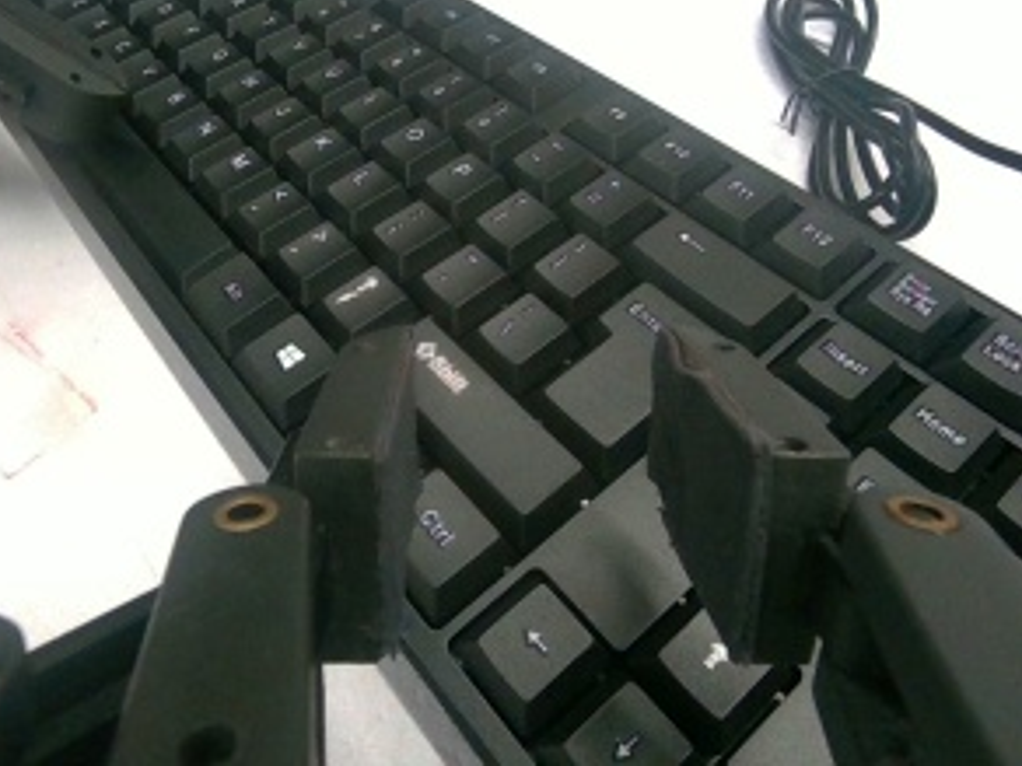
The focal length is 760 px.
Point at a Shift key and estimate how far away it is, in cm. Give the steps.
Position in the image: (498, 452)
Edges: (446, 468), (512, 402)
Size in pixels = √((512 - 446)² + (468 - 402)²) = 93 px
Actual size ≈ 1.7 cm
Distance from the camera = focal length × actual size / size in pixels = 760 × 1.7 / 93 = 13.9 cm
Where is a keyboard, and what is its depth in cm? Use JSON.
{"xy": [372, 166], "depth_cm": 18.3}
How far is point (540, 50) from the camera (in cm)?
20.5
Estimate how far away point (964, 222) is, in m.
0.188
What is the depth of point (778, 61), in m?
0.232
